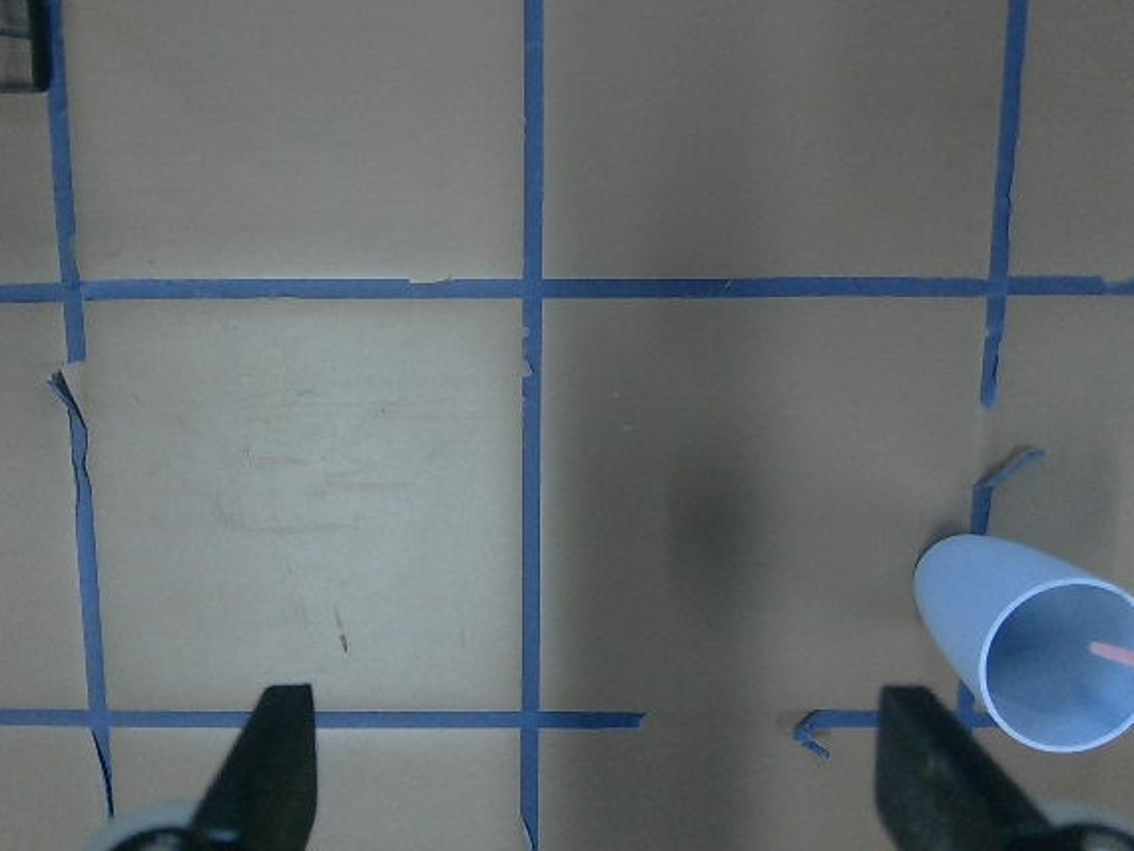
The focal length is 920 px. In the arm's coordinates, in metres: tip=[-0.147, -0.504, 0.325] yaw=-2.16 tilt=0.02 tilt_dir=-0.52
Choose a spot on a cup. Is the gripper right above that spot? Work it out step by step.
Cup: pixel (1023, 592)
Where the gripper would land: (547, 429)
Gap right in the picture ≈ 0.201 m
Gap up in the picture ≈ -0.059 m
Picture right, in the arm's axes = (cos(yaw), sin(yaw)) = (cos(-2.16), sin(-2.16)) = (-0.556, -0.831)
Picture up, in the arm's axes = (-sin(yaw), cos(yaw)) = (0.831, -0.556)
Move = gap right * picture right + gap up * picture up = 0.201 * (-0.556, -0.831) + (-0.059) * (0.831, -0.556) = (-0.161, -0.134) m
Target = tip + move = (-0.147, -0.504) + (-0.161, -0.134) = (-0.308, -0.638) m
Distance to move = sqrt((-0.161)^2 + (-0.134)^2) = 0.209 m
Lined up (within 0.02 m)? 0.209 >= 0.02, so no
